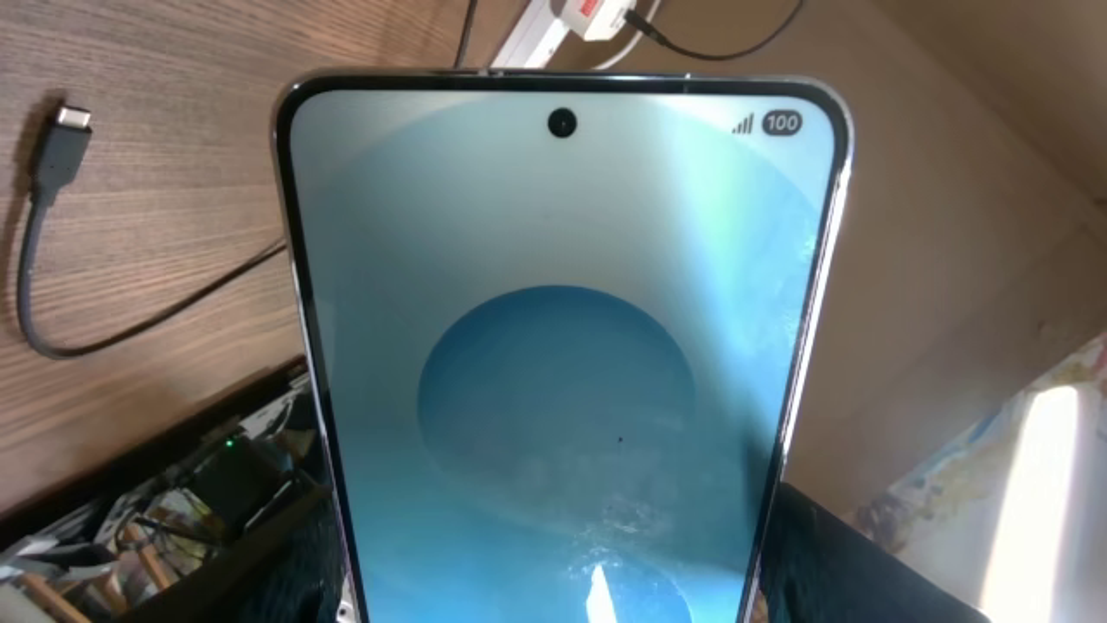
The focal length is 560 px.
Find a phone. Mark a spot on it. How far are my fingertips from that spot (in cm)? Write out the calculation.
Where the fingertips would meet: at (548, 512), depth ≈ 9.5 cm
Phone: at (563, 231), depth ≈ 7.3 cm
Ahead = object depth - fingertip depth = 7.3 - 9.5 = -2.2 cm
Right of the fingertips ≈ 0.2 cm
Down from the fingertips ≈ -4.4 cm
Total distance = sqrt(ahead^2 + right^2 + down^2) = sqrt((-2.2)^2 + 0.2^2 + (-4.4)^2) = 4.9 cm
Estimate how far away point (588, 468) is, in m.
0.086
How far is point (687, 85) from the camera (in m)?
0.067
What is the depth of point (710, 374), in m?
0.080
